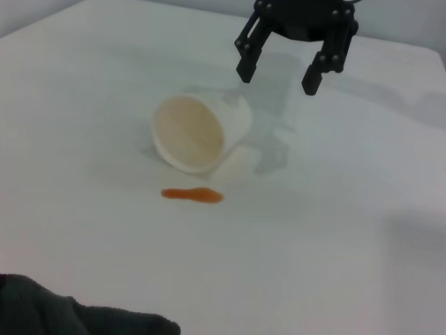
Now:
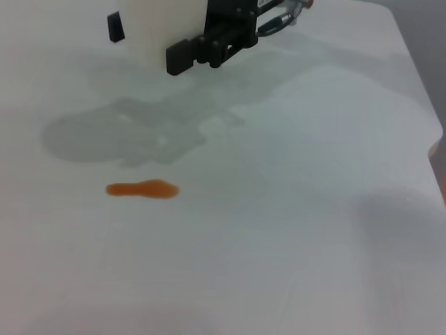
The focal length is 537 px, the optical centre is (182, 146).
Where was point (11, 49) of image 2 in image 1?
[87, 77]
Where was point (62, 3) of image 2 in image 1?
[132, 40]
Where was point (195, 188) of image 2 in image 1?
[238, 197]
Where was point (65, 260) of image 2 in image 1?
[124, 244]
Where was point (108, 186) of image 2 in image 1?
[163, 190]
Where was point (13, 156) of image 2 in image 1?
[86, 162]
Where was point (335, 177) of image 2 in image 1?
[366, 197]
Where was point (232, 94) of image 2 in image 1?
[278, 122]
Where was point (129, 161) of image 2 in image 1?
[182, 172]
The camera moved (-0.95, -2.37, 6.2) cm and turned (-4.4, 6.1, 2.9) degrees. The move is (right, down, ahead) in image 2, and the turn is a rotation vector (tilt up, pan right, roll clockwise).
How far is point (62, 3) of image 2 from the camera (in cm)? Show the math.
Match in image 1: (132, 40)
Lens distortion: small
Without the rotation = (132, 40) rotated by (4.4, -6.1, -2.9) degrees = (65, -1)
Disparity in y = -1 - 3 = -4 px, too small to triangulate
Estimated depth ≈ 67.6 cm
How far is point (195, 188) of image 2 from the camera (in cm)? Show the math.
Match in image 1: (238, 197)
Lens distortion: small
Without the rotation = (238, 197) rotated by (4.4, -6.1, -2.9) degrees = (182, 154)
Disparity in y = 154 - 188 = -34 px
Pixels from centre = 154 - 146 = 8 px
Depth = (focal length · move down - pixels from centre · move ahead) / disparity = (537 · (-2.37) - 8 · 6.2) / (-34) = (-1272.69 - 49.6) / (-34) = -1322.29 / (-34) = 38.9 cm
